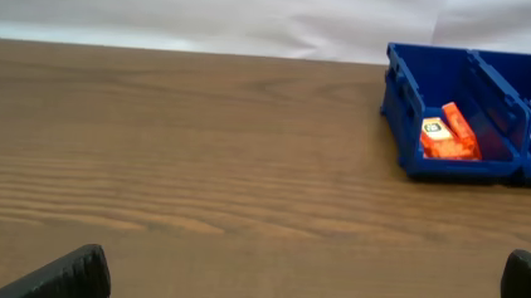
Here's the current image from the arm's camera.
- Would you say the tray at x=407, y=135 is less than 700 mm from the gripper's fingertips?
- Yes.
